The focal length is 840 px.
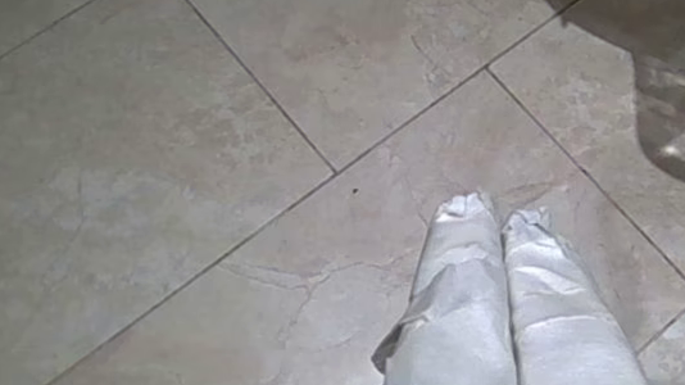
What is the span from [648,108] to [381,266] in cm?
33.9

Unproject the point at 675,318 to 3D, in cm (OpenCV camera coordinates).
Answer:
(33.1, 12.4, 79.6)

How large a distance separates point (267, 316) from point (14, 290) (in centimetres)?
24.8

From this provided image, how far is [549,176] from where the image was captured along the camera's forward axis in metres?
0.863

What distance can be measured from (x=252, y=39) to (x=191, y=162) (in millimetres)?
158

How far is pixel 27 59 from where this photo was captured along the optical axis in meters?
0.943

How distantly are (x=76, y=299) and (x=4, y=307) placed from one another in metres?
0.069

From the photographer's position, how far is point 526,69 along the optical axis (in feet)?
2.998

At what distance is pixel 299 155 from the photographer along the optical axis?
2.908 ft

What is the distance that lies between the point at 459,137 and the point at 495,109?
5.2 centimetres

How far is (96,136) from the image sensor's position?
2.967 feet

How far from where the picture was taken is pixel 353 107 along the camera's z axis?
2.975ft

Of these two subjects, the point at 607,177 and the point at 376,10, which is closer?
the point at 607,177

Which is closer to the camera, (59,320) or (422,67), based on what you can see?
(59,320)

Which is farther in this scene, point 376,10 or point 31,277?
point 376,10

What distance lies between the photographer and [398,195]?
86.4 cm

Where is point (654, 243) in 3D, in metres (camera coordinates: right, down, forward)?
(0.320, 0.051, 0.829)

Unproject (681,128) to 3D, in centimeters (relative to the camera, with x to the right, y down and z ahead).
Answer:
(36.5, -6.9, 87.8)

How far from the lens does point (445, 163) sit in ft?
2.873

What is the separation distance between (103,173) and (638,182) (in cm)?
55.4

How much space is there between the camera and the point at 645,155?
2.843 ft
